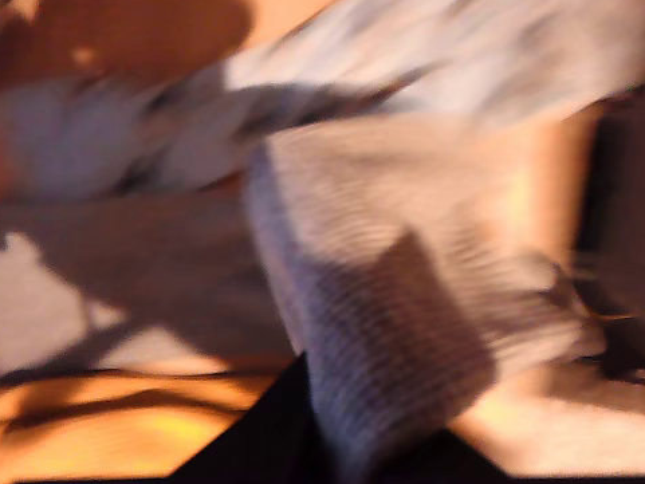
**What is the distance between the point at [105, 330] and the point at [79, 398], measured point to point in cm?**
~3.3 centimeters

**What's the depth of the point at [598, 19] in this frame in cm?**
~26.9 centimeters

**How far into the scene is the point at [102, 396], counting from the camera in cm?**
~28.5 centimeters

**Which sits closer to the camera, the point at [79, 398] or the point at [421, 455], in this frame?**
the point at [421, 455]

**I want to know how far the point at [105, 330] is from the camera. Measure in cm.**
~28.9 centimeters

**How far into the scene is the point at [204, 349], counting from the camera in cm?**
~29.2 centimeters

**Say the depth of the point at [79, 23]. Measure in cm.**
~28.4 centimeters

